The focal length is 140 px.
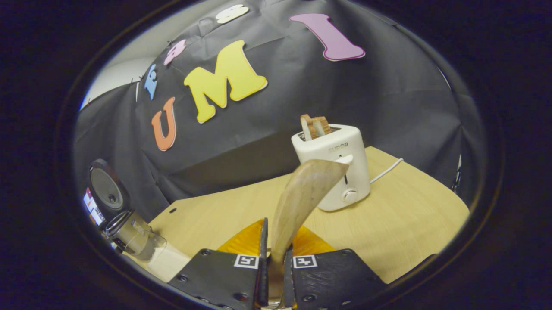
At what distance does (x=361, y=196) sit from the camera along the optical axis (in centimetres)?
24.9

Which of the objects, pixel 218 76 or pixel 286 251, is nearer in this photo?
pixel 286 251

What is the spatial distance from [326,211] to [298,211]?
0.228 metres

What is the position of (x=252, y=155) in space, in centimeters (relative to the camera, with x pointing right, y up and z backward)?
(-8.6, 5.8, -54.8)

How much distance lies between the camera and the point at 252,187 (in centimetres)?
55.5

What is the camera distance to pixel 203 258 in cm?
6.1

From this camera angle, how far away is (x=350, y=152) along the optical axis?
8.70 inches

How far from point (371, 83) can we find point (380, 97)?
6.7 centimetres

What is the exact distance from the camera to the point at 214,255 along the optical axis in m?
0.066

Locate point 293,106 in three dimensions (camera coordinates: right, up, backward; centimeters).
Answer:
(6.1, 23.2, -43.3)

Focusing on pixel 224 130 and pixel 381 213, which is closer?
pixel 381 213

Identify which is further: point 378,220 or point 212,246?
point 212,246

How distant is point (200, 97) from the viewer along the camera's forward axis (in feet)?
1.622

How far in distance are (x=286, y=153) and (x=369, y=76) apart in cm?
46.4

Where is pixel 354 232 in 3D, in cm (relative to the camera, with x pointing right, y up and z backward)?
(13.4, -12.3, -18.7)

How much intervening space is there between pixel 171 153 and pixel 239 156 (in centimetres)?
50.1

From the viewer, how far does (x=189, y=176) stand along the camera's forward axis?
2.309 feet

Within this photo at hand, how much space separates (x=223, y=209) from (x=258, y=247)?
16.43 inches

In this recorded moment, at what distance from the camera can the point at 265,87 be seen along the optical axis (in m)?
0.419

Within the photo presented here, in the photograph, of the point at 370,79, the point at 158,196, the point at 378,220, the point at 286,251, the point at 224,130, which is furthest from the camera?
the point at 158,196

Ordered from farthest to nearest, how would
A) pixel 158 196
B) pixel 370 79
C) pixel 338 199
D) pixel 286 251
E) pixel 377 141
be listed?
pixel 158 196
pixel 377 141
pixel 370 79
pixel 338 199
pixel 286 251

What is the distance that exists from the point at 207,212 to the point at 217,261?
486 mm

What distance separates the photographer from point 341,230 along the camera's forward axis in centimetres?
20.5
